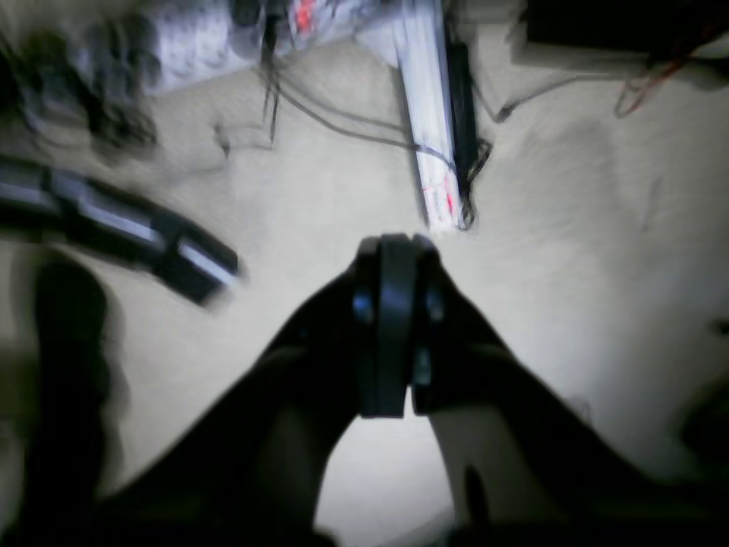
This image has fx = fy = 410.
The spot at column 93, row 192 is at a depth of 67.3 cm.
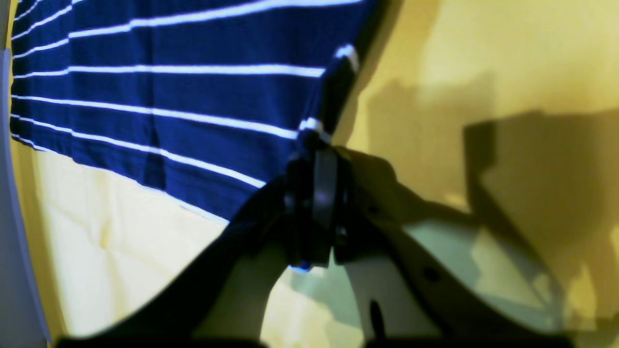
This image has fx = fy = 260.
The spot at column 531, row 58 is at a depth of 8.2 cm.
